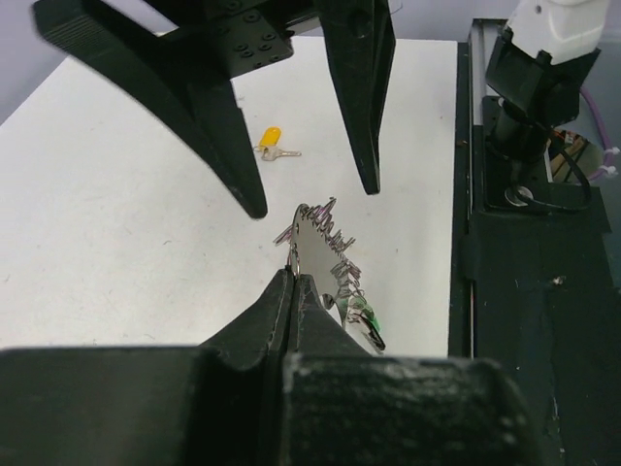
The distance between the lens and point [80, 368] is 3.3 centimeters.
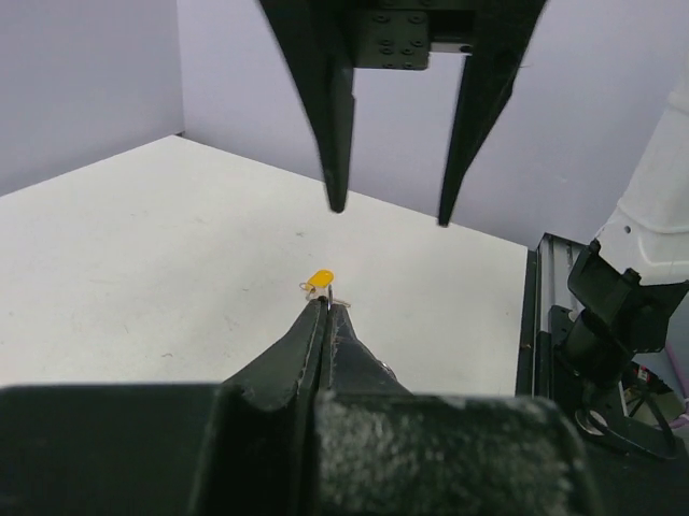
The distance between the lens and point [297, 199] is 69.5 centimeters.
